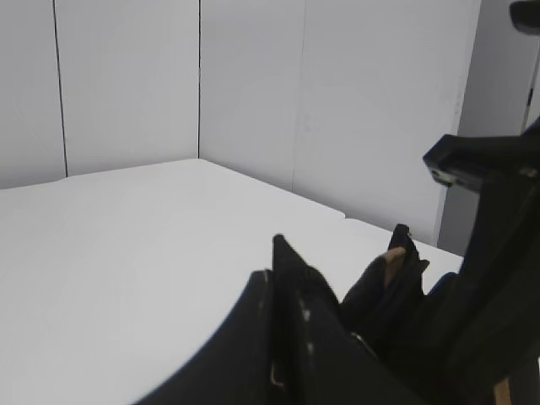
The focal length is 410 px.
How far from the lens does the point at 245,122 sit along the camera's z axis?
2.991 ft

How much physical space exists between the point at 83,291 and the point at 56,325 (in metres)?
0.06

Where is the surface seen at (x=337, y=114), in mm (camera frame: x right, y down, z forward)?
(119, -139, 755)

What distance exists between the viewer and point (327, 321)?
0.288 feet

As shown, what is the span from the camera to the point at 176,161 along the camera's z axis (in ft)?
3.26

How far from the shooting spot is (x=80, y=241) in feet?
1.88

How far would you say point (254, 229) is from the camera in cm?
63.7

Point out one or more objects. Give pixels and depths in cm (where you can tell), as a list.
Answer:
- white wall (253,84): 87.6 cm
- bag (379,287)

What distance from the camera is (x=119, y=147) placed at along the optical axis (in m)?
0.89

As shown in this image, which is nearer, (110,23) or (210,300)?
(210,300)

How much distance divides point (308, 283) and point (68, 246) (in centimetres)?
53.4

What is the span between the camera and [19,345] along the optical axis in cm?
36.6

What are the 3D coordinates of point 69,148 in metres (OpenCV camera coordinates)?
(-0.398, -0.082, 0.818)

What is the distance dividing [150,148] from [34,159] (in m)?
0.23

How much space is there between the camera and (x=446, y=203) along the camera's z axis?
66.7 cm

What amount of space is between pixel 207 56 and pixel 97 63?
24.0 centimetres

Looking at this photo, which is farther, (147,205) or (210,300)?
(147,205)

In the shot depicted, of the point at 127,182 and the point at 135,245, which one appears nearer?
the point at 135,245
